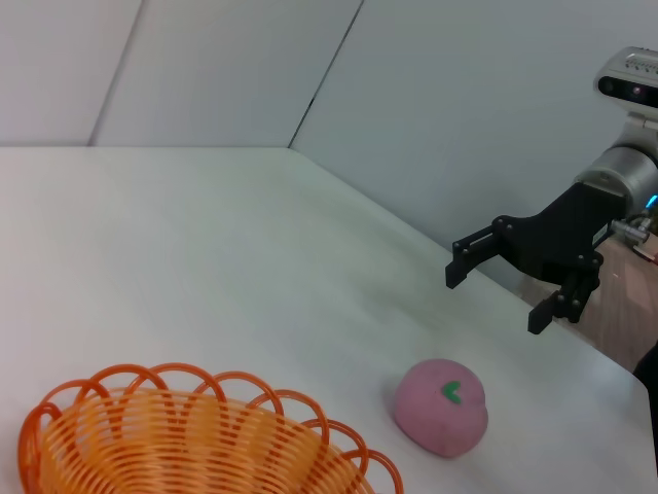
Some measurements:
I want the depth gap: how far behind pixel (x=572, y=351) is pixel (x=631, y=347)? Approx. 129.1 cm
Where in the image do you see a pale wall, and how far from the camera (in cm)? (x=463, y=93), 78.3 cm
